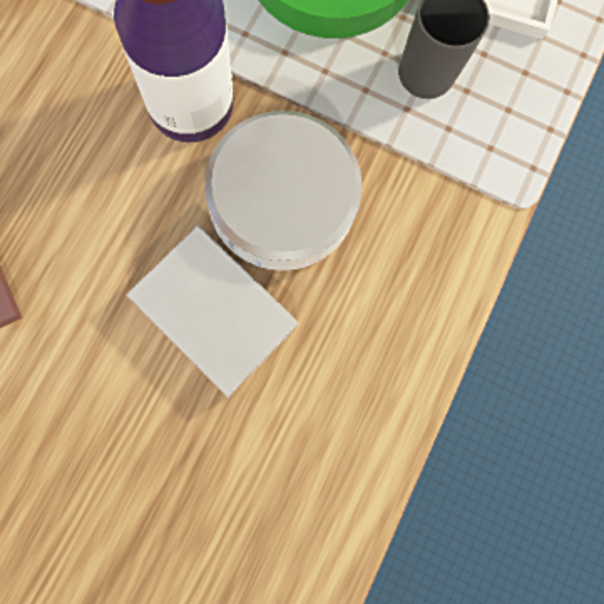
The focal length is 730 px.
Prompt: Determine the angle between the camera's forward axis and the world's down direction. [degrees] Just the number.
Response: 9

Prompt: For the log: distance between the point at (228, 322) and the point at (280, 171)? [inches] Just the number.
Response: 3

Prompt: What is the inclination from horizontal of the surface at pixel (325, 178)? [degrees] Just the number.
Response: 0

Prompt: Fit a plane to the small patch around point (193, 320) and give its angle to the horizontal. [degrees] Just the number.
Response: 0

